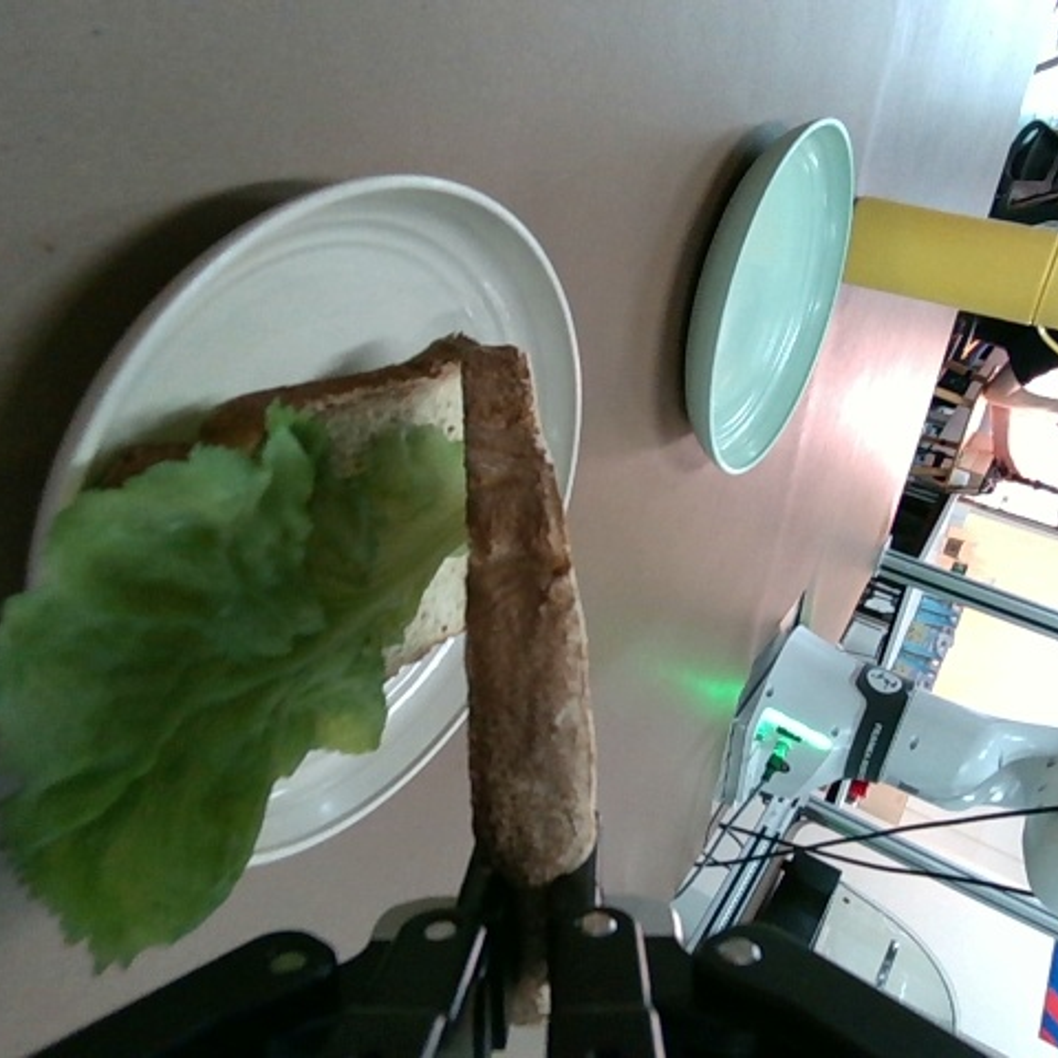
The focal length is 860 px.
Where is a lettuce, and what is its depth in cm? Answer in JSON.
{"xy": [203, 629], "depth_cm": 17.5}
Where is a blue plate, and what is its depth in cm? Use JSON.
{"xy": [772, 274], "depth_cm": 51.3}
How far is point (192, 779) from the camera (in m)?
0.182
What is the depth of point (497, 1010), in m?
0.128
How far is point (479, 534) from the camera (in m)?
0.144
